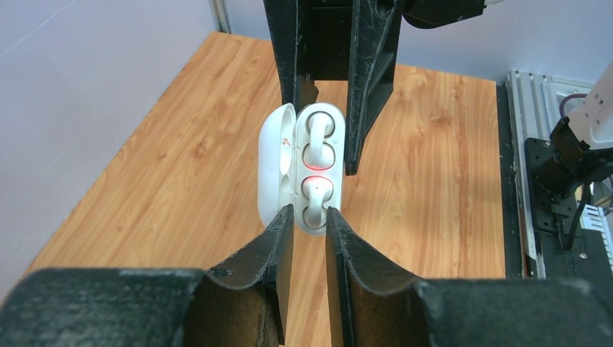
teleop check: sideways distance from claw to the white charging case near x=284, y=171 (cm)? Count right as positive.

-1.1

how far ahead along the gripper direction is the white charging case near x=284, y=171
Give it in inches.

0.5

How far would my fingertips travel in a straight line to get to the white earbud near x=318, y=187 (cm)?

1.3

